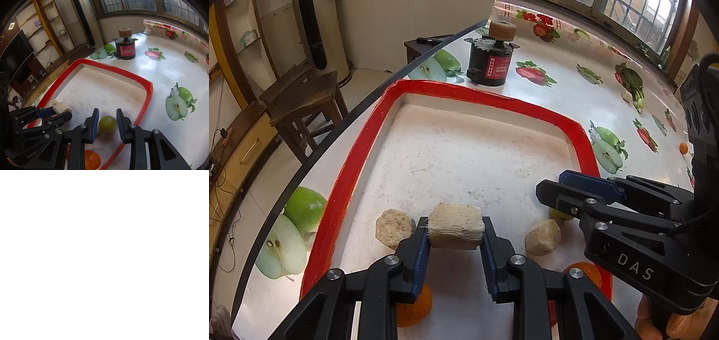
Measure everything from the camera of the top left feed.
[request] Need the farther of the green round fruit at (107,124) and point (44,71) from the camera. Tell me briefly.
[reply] Point (44,71), by depth.
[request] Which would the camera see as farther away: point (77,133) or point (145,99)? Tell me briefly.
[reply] That would be point (145,99).
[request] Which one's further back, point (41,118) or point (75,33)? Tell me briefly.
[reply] Point (75,33) is deeper.
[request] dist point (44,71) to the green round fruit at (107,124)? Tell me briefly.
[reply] Around 1896 mm.
